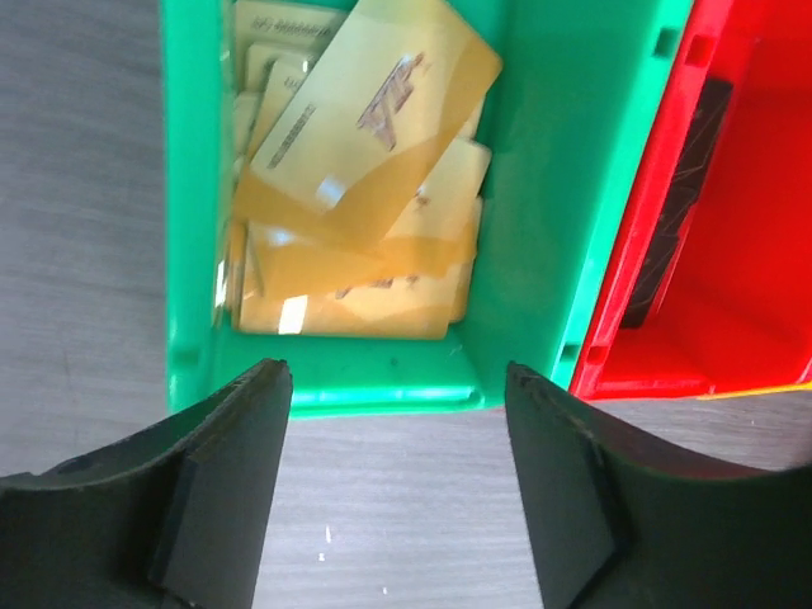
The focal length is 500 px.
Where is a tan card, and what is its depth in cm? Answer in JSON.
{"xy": [362, 133], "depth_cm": 17.6}
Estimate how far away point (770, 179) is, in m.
0.212
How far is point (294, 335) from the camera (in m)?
0.202
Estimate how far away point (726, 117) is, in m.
0.225
